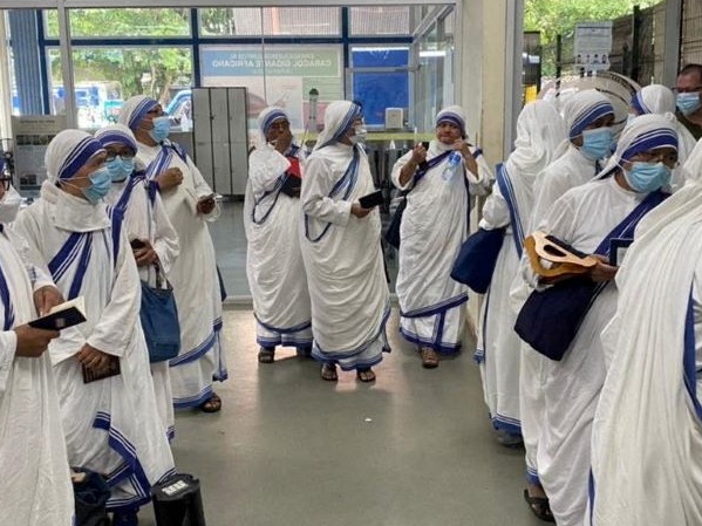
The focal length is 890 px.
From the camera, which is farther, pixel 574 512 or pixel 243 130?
pixel 243 130

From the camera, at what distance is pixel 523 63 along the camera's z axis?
585cm

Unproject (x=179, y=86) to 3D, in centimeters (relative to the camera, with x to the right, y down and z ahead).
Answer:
(-137, -142, 721)

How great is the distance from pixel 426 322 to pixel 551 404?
2660 millimetres

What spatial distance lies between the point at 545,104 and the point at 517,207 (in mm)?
625

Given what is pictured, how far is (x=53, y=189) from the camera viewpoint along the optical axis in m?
3.04

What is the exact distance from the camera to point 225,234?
9.11 m

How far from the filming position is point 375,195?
5080 mm

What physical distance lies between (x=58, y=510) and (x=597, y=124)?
241cm

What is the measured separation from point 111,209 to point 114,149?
22 cm

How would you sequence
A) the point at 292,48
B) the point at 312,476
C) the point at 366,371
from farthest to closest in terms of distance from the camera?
the point at 292,48, the point at 366,371, the point at 312,476

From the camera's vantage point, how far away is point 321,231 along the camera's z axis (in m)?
5.29

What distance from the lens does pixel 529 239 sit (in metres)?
2.96

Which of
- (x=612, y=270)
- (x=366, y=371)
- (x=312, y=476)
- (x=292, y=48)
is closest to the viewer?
(x=612, y=270)

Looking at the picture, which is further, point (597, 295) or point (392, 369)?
point (392, 369)

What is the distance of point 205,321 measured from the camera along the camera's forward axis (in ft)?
15.3

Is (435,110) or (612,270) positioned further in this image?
(435,110)

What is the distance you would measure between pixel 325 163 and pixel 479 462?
199 cm

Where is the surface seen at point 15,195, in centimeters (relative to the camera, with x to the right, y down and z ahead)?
(-103, -21, 278)

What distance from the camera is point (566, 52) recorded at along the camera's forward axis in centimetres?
582

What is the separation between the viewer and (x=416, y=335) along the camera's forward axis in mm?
5715

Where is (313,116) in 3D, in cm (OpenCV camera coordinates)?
(-30, -118, 718)

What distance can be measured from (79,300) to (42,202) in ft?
2.19
